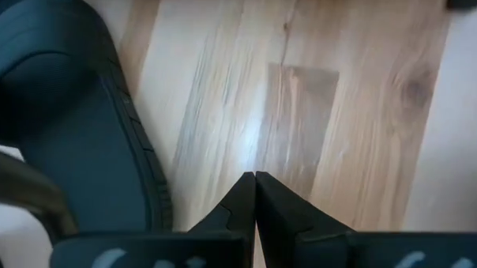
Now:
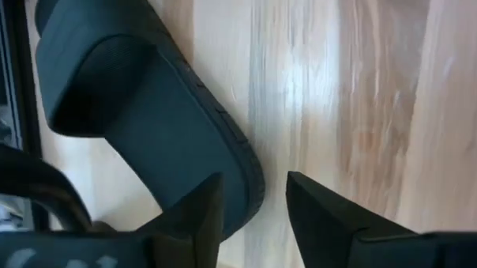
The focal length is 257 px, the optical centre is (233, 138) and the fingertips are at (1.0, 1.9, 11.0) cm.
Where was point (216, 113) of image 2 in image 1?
[140, 148]
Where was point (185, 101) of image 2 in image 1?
[113, 130]
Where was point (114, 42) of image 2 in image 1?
[54, 57]
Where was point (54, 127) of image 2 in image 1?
out of view
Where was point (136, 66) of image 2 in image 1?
[73, 85]
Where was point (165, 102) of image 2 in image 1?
[93, 126]
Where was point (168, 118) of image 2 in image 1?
[92, 143]
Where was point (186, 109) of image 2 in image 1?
[112, 138]
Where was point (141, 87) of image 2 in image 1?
[73, 106]
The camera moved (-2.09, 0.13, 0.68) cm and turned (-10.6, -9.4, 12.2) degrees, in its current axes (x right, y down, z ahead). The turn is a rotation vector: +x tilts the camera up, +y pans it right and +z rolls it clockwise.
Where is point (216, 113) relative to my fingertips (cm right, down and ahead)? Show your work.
Match in image 1: (140, 148)
Lens distortion: small
Without the rotation = (140, 148) rotated by (10.6, 9.4, -12.2) degrees = (184, 115)
Shift in x = 184 - 216 = -32 px
Pixels from centre = 184 - 233 = -49 px
Depth = (focal length * move right - pixels from centre * move ahead) / shift = (257 * (-2.09) - (-49) * 0.68) / (-32) = (-537.13 - (-33.32)) / (-32) = -503.81 / (-32) = 15.7 cm
Right of the camera = (x - centre x) * depth / focal length = (216 - 233) * 15.7 / 257 = -1.0 cm
Down from the camera = (y - centre y) * depth / focal length = (113 - 138) * 15.7 / 257 = -1.5 cm
Offset = (right, down, depth) - fingertips = (-1.0, -1.5, 15.7) - (1.0, 1.9, 11.0) = (-2.0, -3.4, 4.7) cm
Is that point where the fingertips would close? no
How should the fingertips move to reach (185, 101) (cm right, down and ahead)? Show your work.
Match in image 1: (113, 130)
Lens distortion: small
Without the rotation = (113, 130) rotated by (10.6, 9.4, -12.2) degrees = (156, 104)
Shift in x = 156 - 185 = -29 px
Pixels from centre = 156 - 233 = -77 px
Depth = (focal length * move right - pixels from centre * move ahead) / shift = (257 * (-2.09) - (-77) * 0.68) / (-29) = (-537.13 - (-52.36)) / (-29) = -484.77 / (-29) = 16.7 cm
Right of the camera = (x - centre x) * depth / focal length = (185 - 233) * 16.7 / 257 = -3.1 cm
Down from the camera = (y - centre y) * depth / focal length = (101 - 138) * 16.7 / 257 = -2.4 cm
Offset = (right, down, depth) - fingertips = (-3.1, -2.4, 16.7) - (1.0, 1.9, 11.0) = (-4.1, -4.3, 5.7) cm
Is that point where the fingertips would close? no
